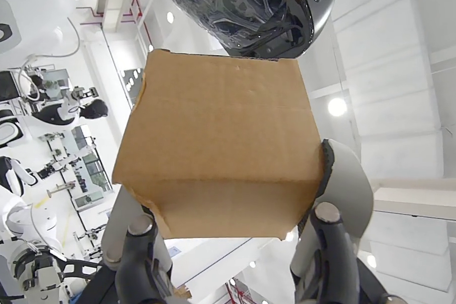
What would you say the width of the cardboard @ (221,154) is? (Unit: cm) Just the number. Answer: 8
